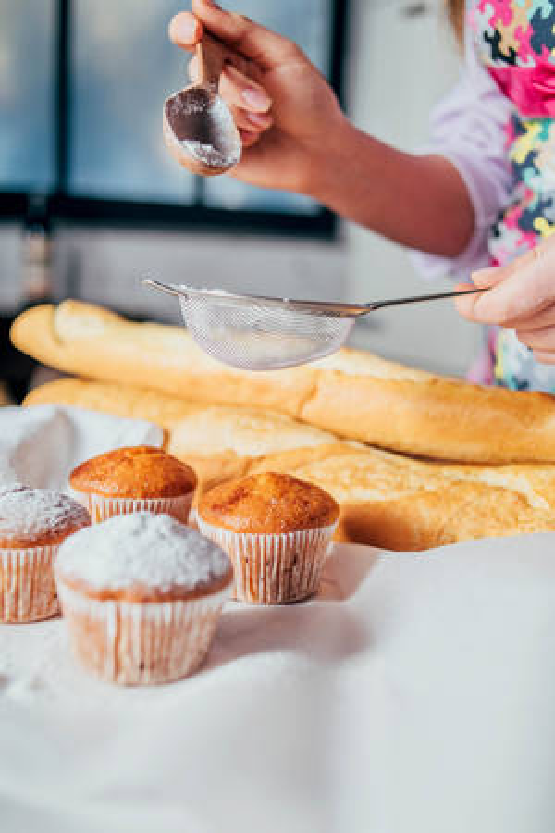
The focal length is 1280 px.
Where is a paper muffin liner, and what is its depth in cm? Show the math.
Position in the image: (141, 635)
Edges: (69, 634), (213, 635)
Span in pixels = sqrt((213 - 69)^2 + (635 - 634)^2) = 144 px
Actual span: about 5.7 cm
Depth = focal length * actual span / span in pixels = 1280 * 5.7 / 144 = 50.7 cm
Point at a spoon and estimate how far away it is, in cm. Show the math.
Position in the image: (202, 117)
Edges: (202, 174), (204, 34)
Span in pixels = sqrt((204 - 202)^2 + (174 - 34)^2) = 140 px
Actual span: about 7.0 cm
Depth = focal length * actual span / span in pixels = 1280 * 7.0 / 140 = 64.0 cm
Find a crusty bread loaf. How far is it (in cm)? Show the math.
Position in the image: (191, 426)
Edges: (36, 389), (332, 441)
Span in pixels = sqrt((332 - 36)^2 + (441 - 389)^2) = 301 px
Actual span: about 16.4 cm
Depth = focal length * actual span / span in pixels = 1280 * 16.4 / 301 = 69.7 cm
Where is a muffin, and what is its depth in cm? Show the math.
Position in the image: (141, 596)
Edges: (110, 519), (174, 678)
Span in pixels = sqrt((174 - 110)^2 + (678 - 519)^2) = 171 px
Actual span: about 6.8 cm
Depth = focal length * actual span / span in pixels = 1280 * 6.8 / 171 = 50.9 cm
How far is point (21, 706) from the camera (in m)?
0.475
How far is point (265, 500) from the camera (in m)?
0.589
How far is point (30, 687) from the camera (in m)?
0.486
